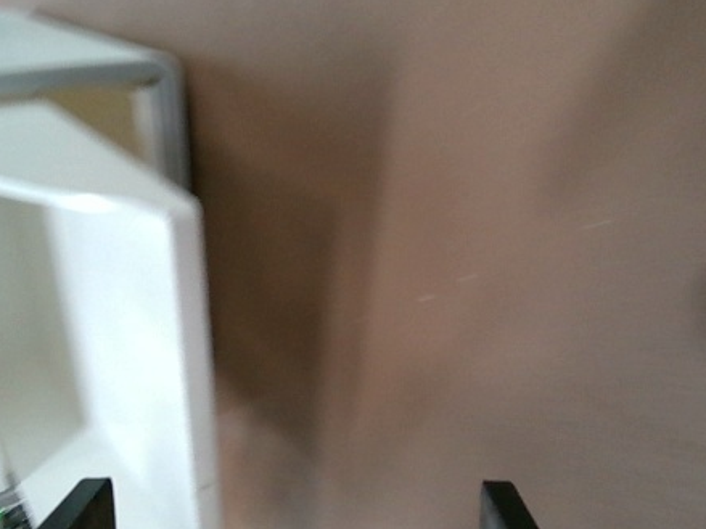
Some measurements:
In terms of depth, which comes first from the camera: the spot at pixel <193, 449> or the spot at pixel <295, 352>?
The spot at pixel <193, 449>
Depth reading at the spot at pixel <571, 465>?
About 22.1 centimeters
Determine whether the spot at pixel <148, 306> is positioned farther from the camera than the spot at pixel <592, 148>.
Yes
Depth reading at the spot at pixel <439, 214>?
About 24.4 centimeters
